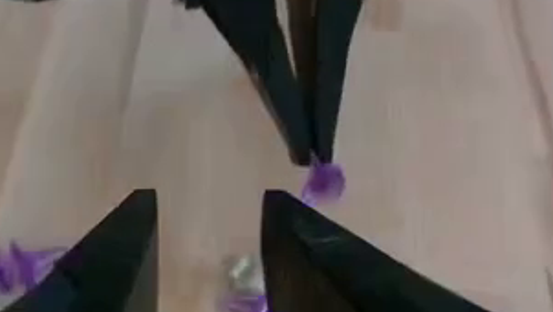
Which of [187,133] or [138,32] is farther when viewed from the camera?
[138,32]

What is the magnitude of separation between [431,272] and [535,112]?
0.10 m

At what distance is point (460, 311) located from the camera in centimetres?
7.1

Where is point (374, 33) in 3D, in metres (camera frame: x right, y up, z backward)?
(0.047, 0.060, -0.304)

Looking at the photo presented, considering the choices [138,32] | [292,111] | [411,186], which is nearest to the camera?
[292,111]

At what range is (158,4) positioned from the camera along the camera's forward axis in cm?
29.9

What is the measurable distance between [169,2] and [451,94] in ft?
0.47

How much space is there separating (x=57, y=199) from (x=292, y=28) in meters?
0.12

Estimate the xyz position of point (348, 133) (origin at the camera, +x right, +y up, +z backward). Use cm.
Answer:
(3.0, 1.0, -27.3)

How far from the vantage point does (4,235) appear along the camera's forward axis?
0.23m

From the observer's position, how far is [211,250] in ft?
0.78

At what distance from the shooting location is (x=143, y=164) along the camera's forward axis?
0.25 m

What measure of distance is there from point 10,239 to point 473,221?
188 millimetres

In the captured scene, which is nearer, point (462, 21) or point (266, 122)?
point (266, 122)

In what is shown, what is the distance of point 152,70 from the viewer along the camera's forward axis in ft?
0.91

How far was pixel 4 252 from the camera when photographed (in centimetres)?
22.4

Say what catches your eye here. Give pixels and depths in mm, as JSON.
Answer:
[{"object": "trinket", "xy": [321, 180], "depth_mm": 212}]

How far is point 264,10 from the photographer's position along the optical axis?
189 millimetres
